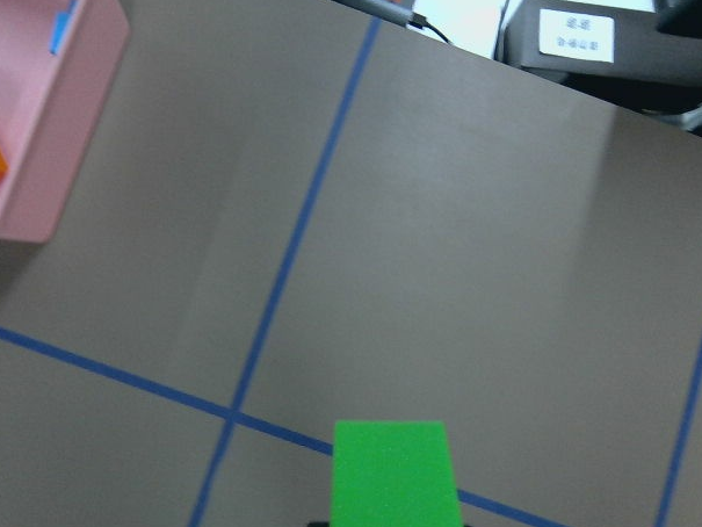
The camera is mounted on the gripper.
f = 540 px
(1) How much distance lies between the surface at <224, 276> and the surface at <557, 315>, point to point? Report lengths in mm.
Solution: 314 mm
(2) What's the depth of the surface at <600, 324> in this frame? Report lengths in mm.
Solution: 511 mm
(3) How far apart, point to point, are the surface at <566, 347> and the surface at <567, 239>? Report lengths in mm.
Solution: 103 mm
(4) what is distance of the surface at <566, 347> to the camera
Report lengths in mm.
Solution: 506 mm
